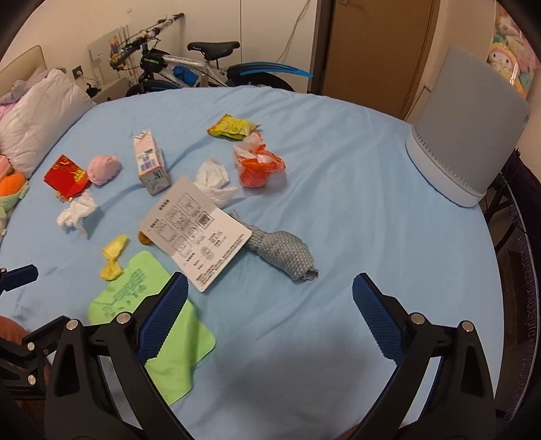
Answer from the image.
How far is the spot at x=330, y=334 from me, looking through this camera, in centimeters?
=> Approx. 19.2cm
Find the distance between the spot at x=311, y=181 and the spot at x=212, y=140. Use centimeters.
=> Approx. 19.9cm
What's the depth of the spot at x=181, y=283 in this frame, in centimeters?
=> Approx. 10.5cm
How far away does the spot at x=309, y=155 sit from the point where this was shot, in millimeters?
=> Approx. 346mm
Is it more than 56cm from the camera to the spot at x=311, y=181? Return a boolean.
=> False
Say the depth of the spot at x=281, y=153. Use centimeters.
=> Approx. 34.7cm
